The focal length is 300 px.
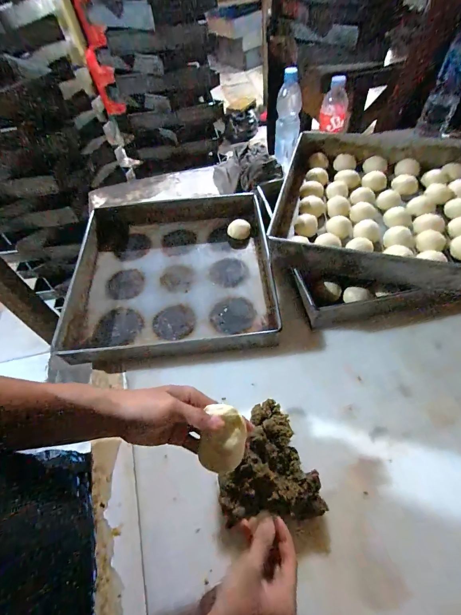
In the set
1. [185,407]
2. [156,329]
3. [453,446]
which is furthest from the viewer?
[156,329]

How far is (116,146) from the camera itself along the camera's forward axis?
167.6cm

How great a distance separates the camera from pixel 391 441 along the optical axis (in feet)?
1.47

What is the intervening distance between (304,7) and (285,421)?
5.856 ft

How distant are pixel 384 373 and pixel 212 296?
361mm

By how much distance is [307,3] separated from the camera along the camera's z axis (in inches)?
51.34

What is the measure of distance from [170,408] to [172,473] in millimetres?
202

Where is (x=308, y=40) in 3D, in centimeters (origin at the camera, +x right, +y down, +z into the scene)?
(37.0, -126.5, 140.5)

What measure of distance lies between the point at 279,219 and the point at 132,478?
1.986ft

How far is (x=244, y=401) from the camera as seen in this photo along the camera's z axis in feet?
1.67

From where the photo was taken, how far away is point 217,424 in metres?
0.33

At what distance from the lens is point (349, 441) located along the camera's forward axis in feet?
1.50

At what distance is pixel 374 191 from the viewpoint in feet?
2.27

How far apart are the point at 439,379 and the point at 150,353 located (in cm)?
49.6

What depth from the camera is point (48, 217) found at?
116.0cm

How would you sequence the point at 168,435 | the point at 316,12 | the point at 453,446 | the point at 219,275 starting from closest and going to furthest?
the point at 168,435
the point at 453,446
the point at 219,275
the point at 316,12

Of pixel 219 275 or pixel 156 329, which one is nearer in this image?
pixel 156 329

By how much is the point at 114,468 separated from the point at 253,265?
479 millimetres

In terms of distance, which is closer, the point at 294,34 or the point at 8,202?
the point at 8,202

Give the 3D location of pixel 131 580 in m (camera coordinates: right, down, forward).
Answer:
(-0.129, 0.355, 0.385)

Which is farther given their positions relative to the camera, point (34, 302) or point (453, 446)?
point (34, 302)

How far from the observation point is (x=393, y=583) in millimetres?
366

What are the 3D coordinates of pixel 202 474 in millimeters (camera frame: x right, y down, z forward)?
(-43, 254, 450)
